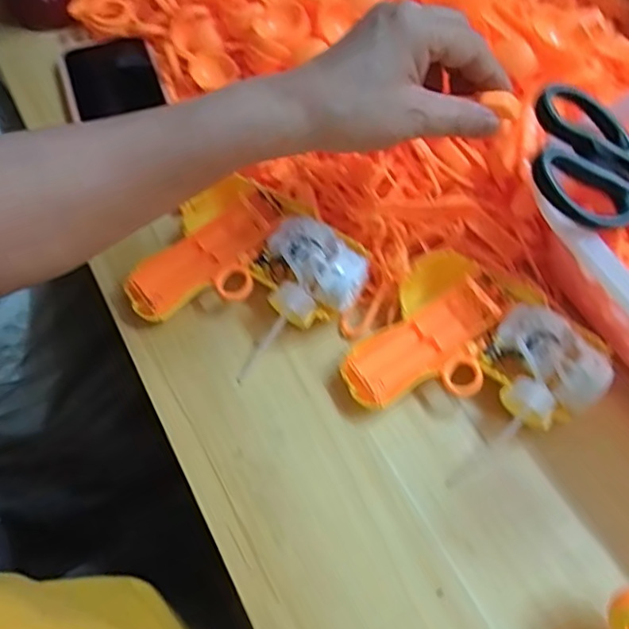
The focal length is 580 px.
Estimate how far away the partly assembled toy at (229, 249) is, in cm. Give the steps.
Edge pixels: (261, 185), (152, 323)
True size ≈ 12.0 cm
Apparent size = √((261 − 152)² + (323 − 185)²) = 176 px
Depth = focal length × true size / apparent size = 580 × 12.0 / 176 = 39.5 cm
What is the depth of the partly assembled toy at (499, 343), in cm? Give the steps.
Edge pixels: (341, 363), (613, 379)
True size ≈ 17.2 cm
Apparent size = √((613 − 341)² + (379 − 363)²) = 272 px
Depth = focal length × true size / apparent size = 580 × 17.2 / 272 = 36.7 cm
